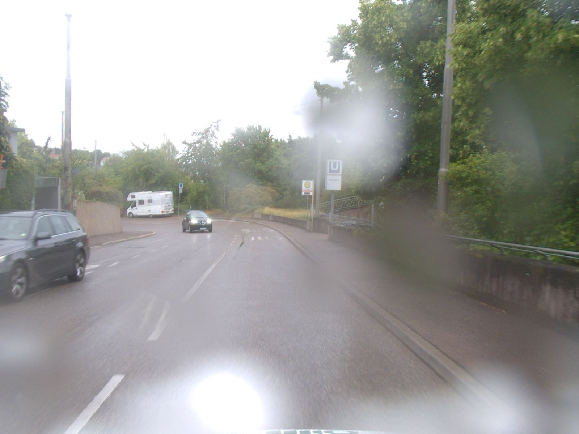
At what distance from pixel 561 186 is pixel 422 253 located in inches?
168

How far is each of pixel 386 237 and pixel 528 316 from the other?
29.3 ft

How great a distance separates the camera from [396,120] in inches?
708

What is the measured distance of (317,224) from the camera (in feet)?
132

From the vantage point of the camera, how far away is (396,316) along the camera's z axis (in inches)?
329

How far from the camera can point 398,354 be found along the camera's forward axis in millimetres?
6613

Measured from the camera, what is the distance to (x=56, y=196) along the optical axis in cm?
2575

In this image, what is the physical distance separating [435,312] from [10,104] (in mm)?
16467

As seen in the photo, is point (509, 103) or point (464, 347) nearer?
point (464, 347)

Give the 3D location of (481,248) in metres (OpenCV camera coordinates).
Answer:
(3.42, 0.54, 10.45)

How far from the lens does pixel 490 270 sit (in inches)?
380

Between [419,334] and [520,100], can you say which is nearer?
[419,334]

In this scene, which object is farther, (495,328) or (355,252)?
(355,252)

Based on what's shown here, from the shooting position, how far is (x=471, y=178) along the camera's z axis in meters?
14.2

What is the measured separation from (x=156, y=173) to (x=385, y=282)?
65.8 m

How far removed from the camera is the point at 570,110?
28.6 feet

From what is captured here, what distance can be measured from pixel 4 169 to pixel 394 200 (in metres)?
12.7

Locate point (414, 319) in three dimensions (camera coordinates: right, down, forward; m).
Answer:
(1.73, 1.35, 8.11)

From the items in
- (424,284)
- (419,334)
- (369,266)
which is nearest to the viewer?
(419,334)

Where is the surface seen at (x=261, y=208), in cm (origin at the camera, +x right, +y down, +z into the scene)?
(-306, -90, 6347)

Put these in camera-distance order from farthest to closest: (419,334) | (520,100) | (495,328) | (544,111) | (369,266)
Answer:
(369,266) → (520,100) → (544,111) → (495,328) → (419,334)

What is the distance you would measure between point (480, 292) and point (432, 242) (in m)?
3.01

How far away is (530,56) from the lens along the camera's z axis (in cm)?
843
